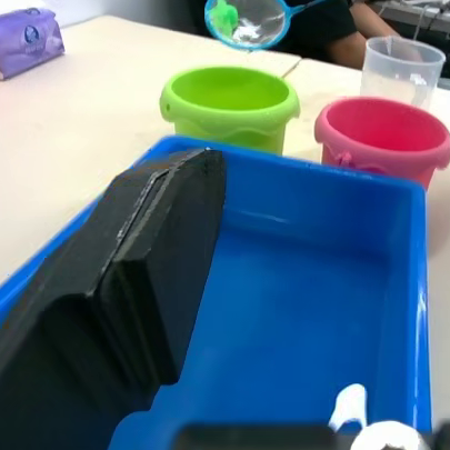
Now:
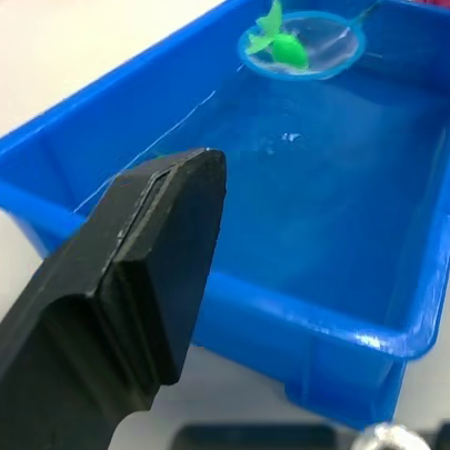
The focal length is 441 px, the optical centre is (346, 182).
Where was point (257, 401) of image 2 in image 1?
out of view
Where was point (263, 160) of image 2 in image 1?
hidden
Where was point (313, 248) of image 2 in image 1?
out of view
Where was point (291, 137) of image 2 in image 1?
hidden
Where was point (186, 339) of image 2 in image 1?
on the gripper
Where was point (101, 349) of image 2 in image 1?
on the gripper
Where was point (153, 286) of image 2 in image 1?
on the gripper
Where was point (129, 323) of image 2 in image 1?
on the gripper
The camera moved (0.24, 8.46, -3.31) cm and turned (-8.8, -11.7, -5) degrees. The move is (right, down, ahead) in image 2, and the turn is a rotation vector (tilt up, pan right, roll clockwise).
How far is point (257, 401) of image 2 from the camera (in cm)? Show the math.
Match in image 1: out of view, so can't triangulate
Estimated depth ≈ 18.9 cm
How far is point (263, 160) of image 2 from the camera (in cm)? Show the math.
Match in image 1: hidden, so can't triangulate
Estimated depth ≈ 28.9 cm
